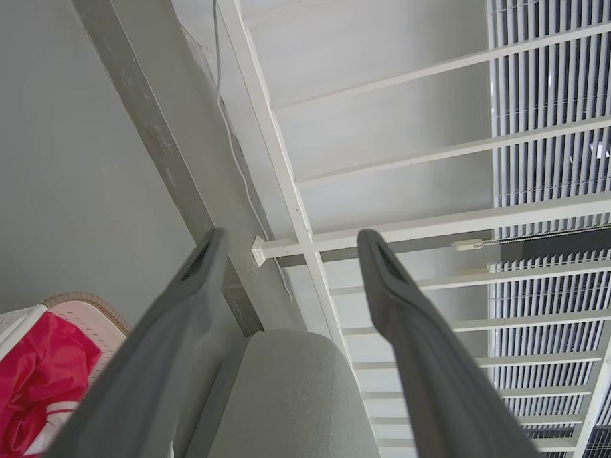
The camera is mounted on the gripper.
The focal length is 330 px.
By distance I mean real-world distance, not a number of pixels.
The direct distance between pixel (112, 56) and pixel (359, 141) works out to 67.5 cm.
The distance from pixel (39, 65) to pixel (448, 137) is 95.7 cm.
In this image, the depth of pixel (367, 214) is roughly 113.4 cm.
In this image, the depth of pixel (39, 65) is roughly 45.2 cm.
